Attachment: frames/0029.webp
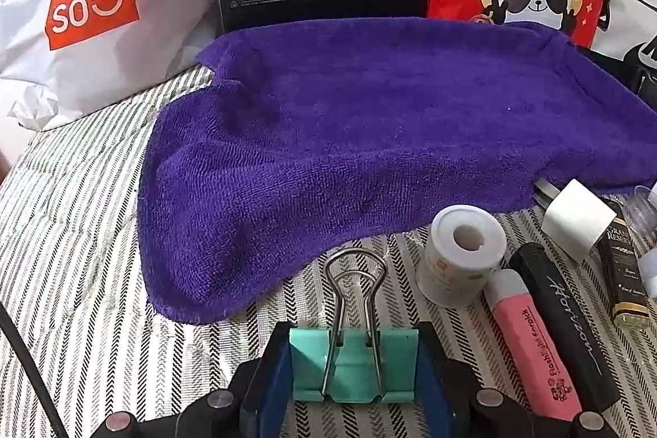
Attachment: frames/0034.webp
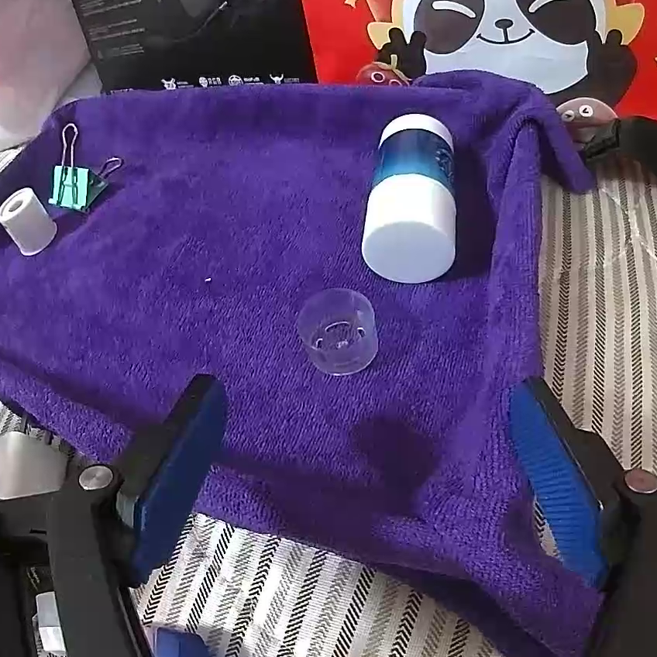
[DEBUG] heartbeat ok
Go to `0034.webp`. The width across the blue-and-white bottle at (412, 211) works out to 3.3 centimetres.
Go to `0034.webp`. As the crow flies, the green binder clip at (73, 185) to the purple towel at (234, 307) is 15.7 centimetres.
